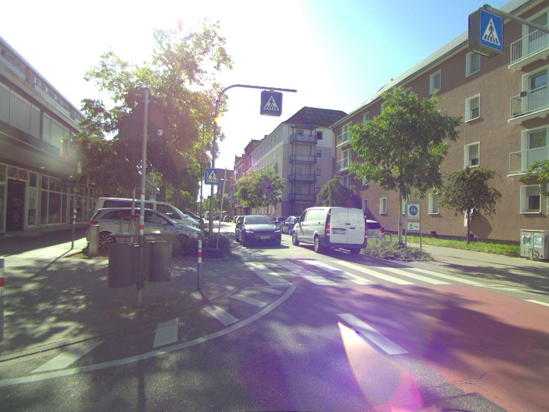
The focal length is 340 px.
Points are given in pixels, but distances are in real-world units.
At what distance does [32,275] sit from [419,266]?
10616mm

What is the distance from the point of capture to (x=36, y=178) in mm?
18538

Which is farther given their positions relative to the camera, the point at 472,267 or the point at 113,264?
the point at 472,267

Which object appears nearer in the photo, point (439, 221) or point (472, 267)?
point (472, 267)

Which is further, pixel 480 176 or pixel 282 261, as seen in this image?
pixel 480 176

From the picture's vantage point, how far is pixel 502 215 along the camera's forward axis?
18362 millimetres

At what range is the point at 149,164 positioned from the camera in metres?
11.1

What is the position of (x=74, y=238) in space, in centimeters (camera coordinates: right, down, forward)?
(-946, 148, 1621)

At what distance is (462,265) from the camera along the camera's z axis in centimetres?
1119

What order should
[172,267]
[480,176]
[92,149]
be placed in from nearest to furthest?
[172,267], [92,149], [480,176]

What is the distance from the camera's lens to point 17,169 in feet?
54.1

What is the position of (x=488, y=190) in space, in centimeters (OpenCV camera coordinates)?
(1235, -84, 1927)

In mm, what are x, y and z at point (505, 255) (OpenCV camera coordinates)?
(9330, 1933, 13439)

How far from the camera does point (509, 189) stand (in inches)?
709

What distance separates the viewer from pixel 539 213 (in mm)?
16413

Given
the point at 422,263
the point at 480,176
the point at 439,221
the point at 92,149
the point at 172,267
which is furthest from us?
the point at 439,221

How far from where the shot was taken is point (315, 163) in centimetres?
5259

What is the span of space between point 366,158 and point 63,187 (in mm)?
19356

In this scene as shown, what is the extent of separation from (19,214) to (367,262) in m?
17.8

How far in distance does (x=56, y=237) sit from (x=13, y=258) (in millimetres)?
7479

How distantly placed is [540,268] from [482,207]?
715 cm

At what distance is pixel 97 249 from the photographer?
42.0 feet

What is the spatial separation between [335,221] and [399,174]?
11.9 feet
